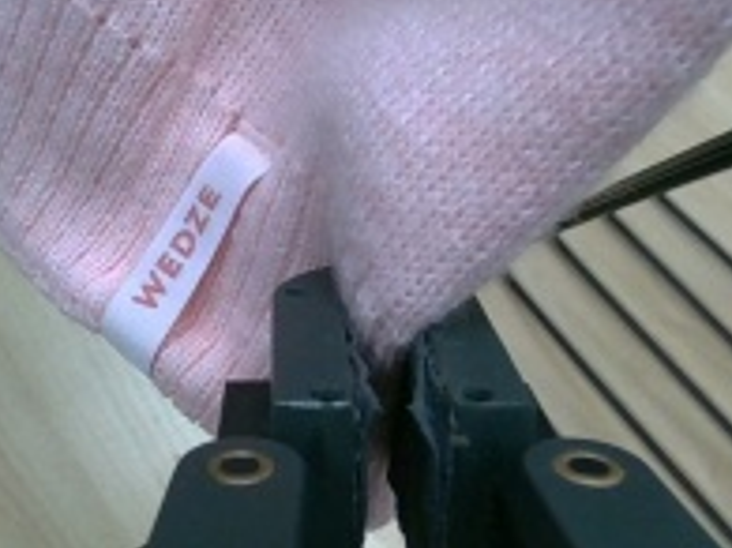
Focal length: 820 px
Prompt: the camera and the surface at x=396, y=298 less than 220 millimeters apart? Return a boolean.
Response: true

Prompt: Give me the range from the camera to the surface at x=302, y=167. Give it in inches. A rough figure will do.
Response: approximately 4 inches

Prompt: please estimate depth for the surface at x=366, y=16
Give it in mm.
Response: approximately 103 millimeters

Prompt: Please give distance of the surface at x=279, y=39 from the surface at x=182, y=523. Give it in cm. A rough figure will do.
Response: approximately 8 centimeters

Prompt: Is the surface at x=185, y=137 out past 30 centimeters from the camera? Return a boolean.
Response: false

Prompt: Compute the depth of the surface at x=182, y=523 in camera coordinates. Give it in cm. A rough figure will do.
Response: approximately 6 centimeters

